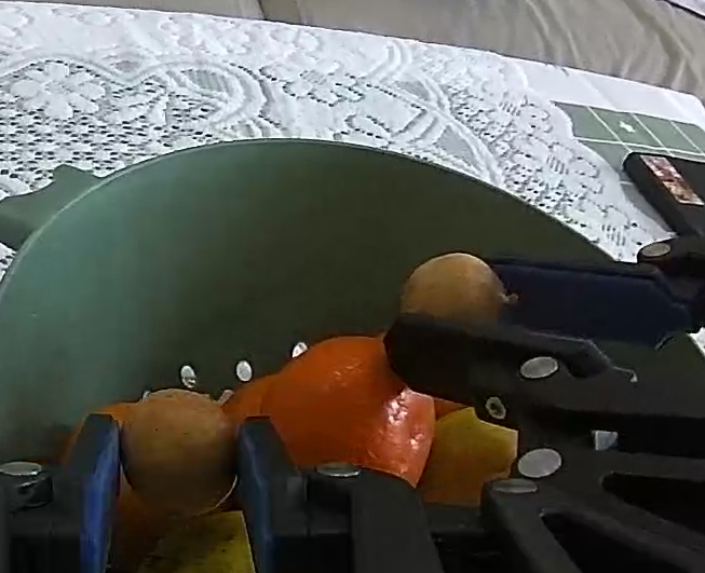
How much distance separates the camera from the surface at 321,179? Roughly 24.7 centimetres
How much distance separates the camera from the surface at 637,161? Roughly 49.5 centimetres
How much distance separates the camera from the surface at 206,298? Roughly 24.3 centimetres
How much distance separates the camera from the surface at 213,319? Roughly 24.9 centimetres
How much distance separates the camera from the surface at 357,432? Roughly 18.2 centimetres
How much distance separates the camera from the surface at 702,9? Roughly 93.9 centimetres
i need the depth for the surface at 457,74 Roughly 53.5 centimetres
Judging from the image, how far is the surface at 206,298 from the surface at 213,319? Roughly 0.9 centimetres
